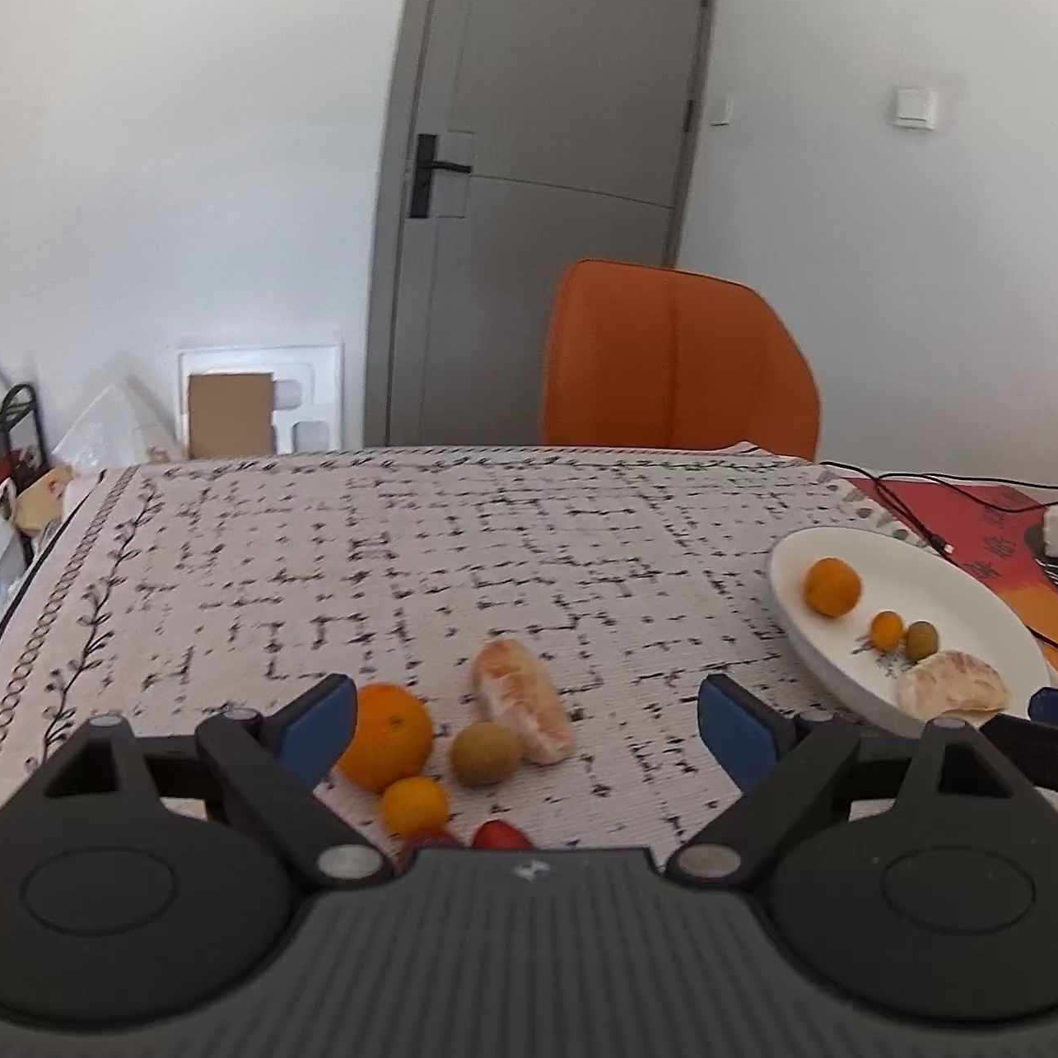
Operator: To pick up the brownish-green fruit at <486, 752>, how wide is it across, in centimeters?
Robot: 2.8 cm
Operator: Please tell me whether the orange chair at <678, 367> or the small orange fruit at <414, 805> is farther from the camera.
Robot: the orange chair
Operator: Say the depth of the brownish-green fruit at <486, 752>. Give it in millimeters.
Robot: 227 mm
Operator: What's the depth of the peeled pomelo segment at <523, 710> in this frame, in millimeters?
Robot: 247 mm
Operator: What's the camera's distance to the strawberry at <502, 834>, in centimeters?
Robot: 19.2 cm
